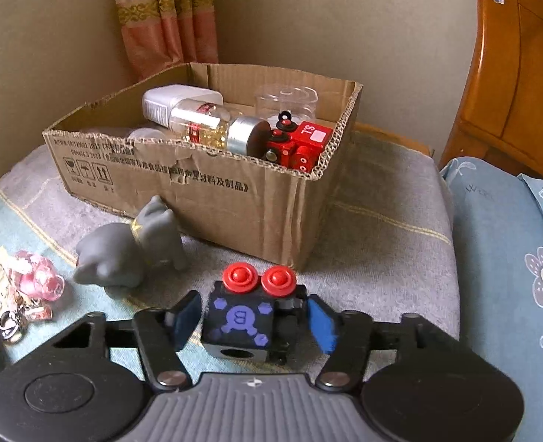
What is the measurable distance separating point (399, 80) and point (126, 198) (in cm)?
81.4

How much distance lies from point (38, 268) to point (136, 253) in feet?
0.288

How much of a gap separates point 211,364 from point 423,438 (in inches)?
5.11

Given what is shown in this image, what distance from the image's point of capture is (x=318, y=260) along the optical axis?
197mm

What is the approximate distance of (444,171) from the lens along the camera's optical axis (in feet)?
2.001

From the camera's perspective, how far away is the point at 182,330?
0.321 feet

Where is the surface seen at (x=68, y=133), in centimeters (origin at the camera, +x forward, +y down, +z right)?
(17.5, -7.5, -16.5)

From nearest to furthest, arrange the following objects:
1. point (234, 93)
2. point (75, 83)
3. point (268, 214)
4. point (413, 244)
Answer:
1. point (268, 214)
2. point (413, 244)
3. point (234, 93)
4. point (75, 83)

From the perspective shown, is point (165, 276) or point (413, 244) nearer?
point (165, 276)

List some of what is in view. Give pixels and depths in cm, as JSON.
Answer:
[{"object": "toy block", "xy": [239, 322], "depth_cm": 11.8}]

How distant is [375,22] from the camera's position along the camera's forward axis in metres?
0.603

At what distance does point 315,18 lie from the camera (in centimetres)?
66.1

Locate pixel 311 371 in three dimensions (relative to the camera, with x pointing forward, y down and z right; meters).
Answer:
(0.138, 0.084, 0.024)

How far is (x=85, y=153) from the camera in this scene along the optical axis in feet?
0.588

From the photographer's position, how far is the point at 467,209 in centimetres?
43.7

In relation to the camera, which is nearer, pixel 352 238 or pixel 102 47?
pixel 352 238

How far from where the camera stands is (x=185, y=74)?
35.8 cm

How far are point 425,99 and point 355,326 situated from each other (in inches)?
33.80
